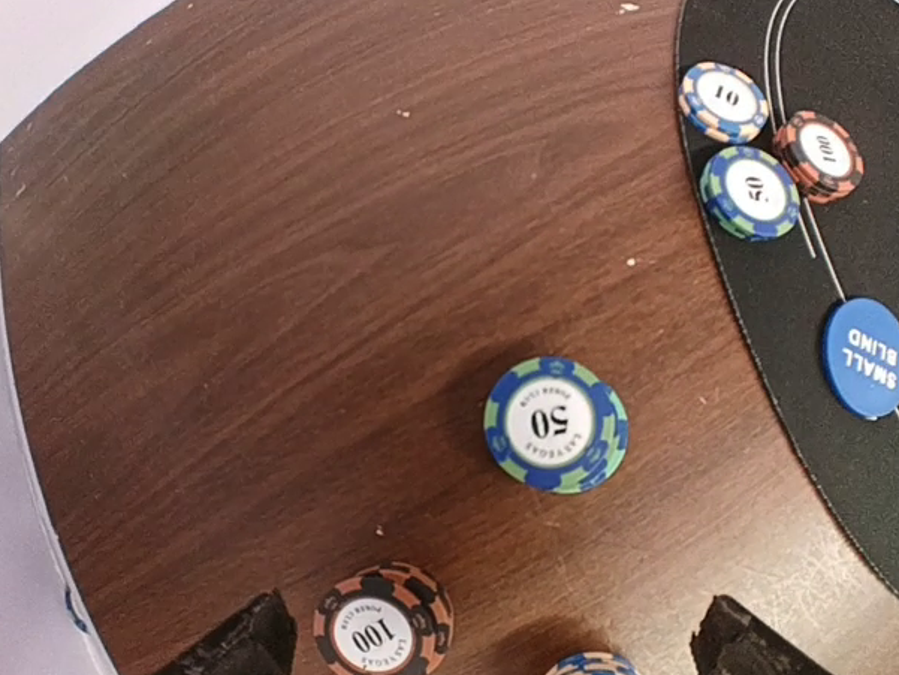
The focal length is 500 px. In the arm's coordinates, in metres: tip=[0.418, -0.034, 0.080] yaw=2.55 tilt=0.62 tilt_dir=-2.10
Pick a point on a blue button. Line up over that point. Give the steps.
Blue button: at (866, 352)
Going straight down, the gripper lands at: (502, 568)
Error right in the image: about 0.146 m
Error up in the image: about 0.074 m
Image right, in the arm's axes = (cos(yaw), sin(yaw)) = (cos(2.55), sin(2.55)) = (-0.830, 0.558)
Image up, in the arm's axes = (-sin(yaw), cos(yaw)) = (-0.558, -0.830)
Move = error right * image right + error up * image up = 0.146 * (-0.830, 0.558) + 0.074 * (-0.558, -0.830) = (-0.162, 0.020) m
New position = tip + move = (0.418, -0.034) + (-0.162, 0.020) = (0.256, -0.014) m
Distance to move = sqrt((-0.162)^2 + 0.020^2) = 0.163 m
Already lined up (within 0.02 m)? 0.163 >= 0.02, so no
